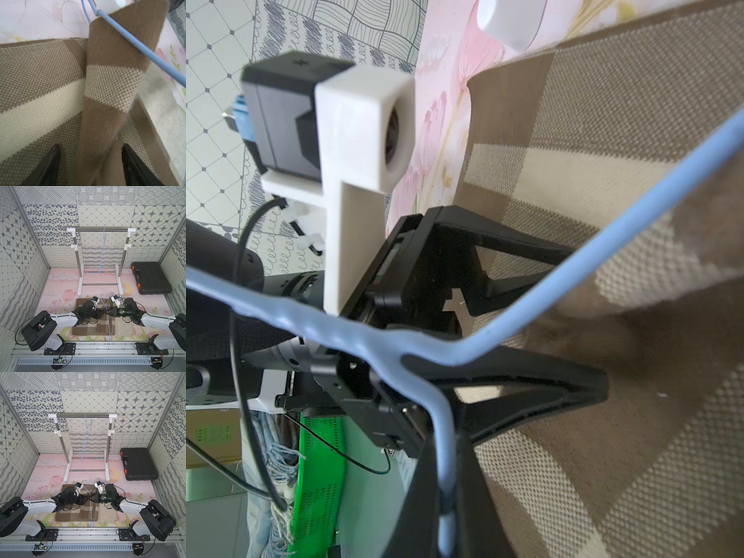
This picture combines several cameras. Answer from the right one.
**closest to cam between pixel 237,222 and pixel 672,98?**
Pixel 672,98.

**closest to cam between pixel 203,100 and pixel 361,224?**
Pixel 361,224.

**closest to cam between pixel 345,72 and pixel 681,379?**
Pixel 345,72.

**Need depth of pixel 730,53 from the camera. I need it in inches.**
Approx. 4.7 in.

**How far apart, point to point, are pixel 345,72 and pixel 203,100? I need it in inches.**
Approx. 22.9 in.

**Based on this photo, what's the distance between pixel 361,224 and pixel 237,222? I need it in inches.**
Approx. 22.8 in.

